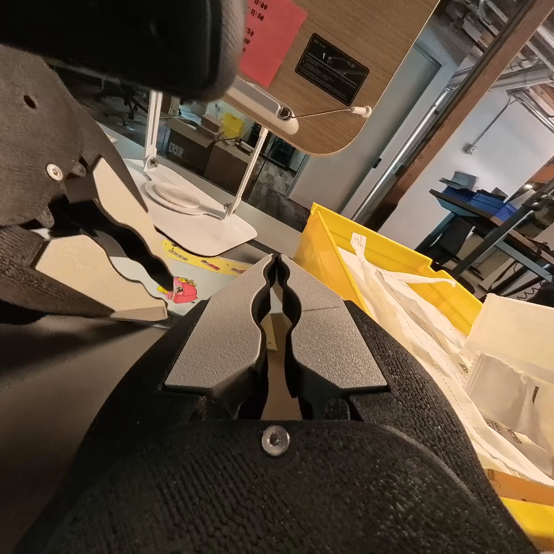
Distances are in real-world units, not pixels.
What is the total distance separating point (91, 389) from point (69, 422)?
17 mm

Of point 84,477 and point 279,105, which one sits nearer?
point 84,477

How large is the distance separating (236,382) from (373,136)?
4254mm

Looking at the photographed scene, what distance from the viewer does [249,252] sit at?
13.27 inches

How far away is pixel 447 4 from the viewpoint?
8.638 feet

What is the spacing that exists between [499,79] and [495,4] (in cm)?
113.0

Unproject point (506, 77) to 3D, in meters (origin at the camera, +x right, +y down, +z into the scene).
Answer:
(2.639, -2.287, 2.690)

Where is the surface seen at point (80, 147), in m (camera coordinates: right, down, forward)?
(-0.086, -0.057, 0.104)

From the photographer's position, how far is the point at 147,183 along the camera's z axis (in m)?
0.324

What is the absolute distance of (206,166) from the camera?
8.494ft

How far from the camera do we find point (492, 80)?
2.023 meters

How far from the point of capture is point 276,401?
0.177 metres

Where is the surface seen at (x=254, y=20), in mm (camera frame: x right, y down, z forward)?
(-22, -264, 243)

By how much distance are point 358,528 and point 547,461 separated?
23.7 centimetres

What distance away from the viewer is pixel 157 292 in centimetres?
19.8

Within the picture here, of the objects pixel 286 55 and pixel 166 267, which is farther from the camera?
pixel 286 55

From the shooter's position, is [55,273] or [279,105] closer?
[55,273]

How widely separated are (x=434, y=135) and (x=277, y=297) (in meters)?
2.842

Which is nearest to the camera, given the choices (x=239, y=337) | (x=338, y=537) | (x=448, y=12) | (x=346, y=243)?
(x=338, y=537)

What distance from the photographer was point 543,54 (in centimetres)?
212.9

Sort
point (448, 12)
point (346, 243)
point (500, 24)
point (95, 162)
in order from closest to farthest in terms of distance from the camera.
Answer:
1. point (95, 162)
2. point (346, 243)
3. point (500, 24)
4. point (448, 12)

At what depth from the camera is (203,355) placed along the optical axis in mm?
73

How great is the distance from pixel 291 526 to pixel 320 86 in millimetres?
330
